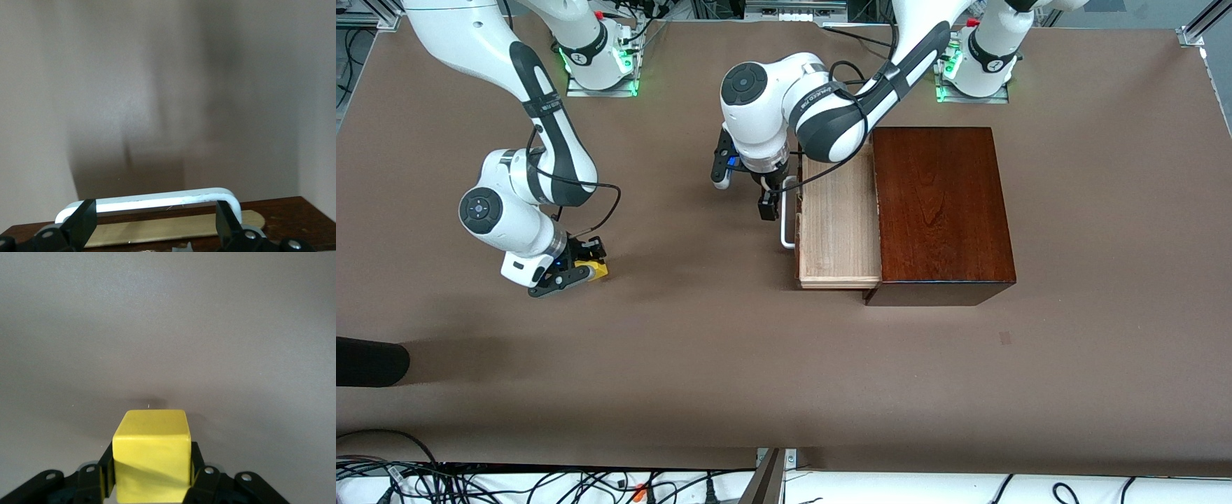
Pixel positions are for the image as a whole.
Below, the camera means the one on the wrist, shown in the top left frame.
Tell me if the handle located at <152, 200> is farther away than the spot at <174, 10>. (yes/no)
no
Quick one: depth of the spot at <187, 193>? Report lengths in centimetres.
around 16.8 cm
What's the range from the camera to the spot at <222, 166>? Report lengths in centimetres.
around 31.6 cm
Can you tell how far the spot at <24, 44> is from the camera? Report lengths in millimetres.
around 286 mm
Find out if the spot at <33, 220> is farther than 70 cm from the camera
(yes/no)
no
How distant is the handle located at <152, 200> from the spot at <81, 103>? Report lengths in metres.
around 0.205 m
